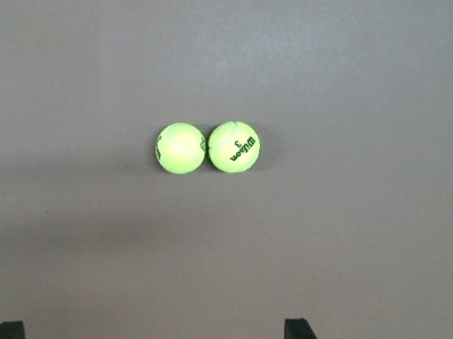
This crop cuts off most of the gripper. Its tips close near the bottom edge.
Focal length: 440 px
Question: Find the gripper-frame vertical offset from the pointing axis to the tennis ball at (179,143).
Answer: 2 inches up

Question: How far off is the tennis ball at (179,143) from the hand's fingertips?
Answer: about 16 inches

